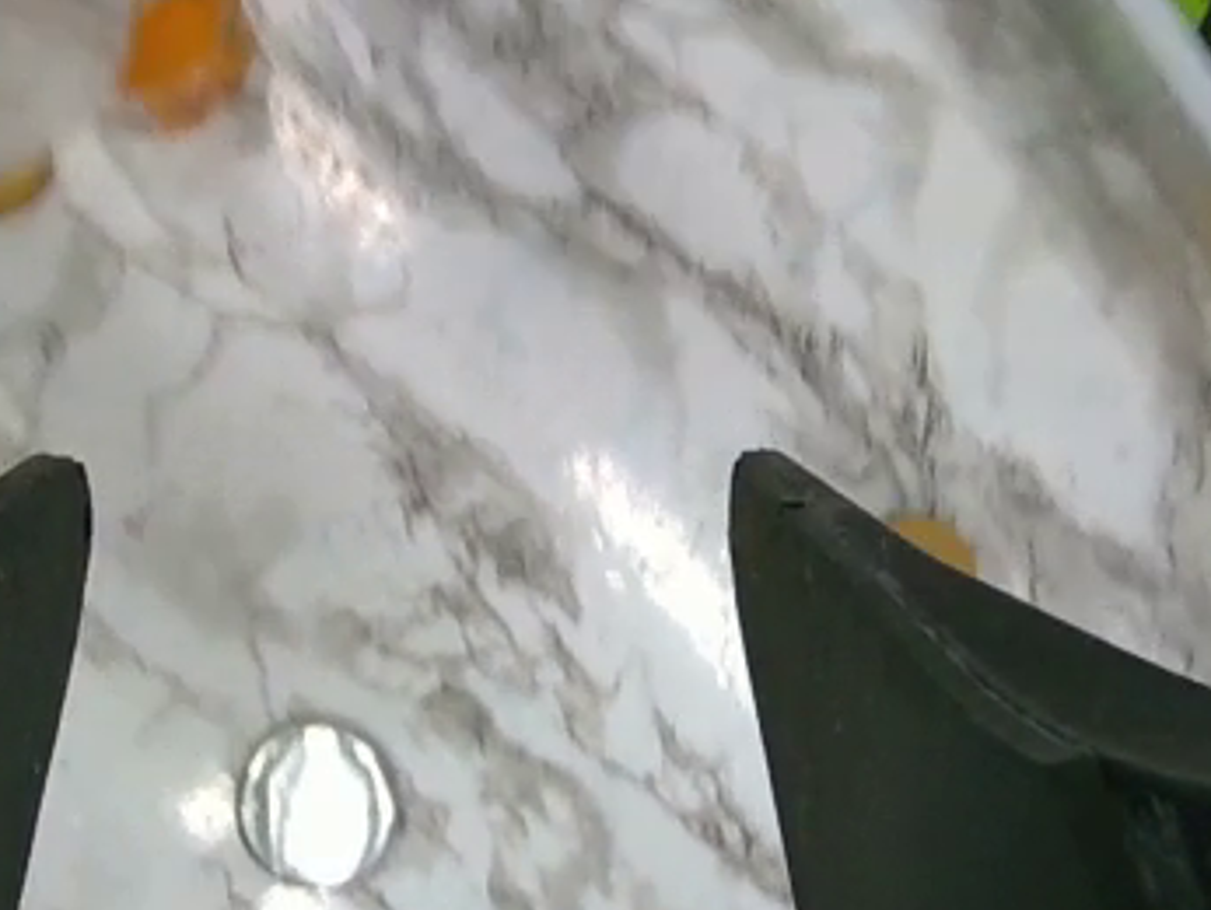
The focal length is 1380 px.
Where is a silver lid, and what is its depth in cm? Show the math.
Location: (316, 799)
Edges: (316, 715), (316, 887)
Apparent span = 887 − 715 = 172 px
Real span ≈ 5.6 cm
Depth = focal length × real span ÷ apparent span = 1380 × 5.6 ÷ 172 = 44.9 cm
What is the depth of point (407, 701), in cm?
46.3
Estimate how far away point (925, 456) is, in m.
0.47
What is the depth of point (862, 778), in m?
0.10
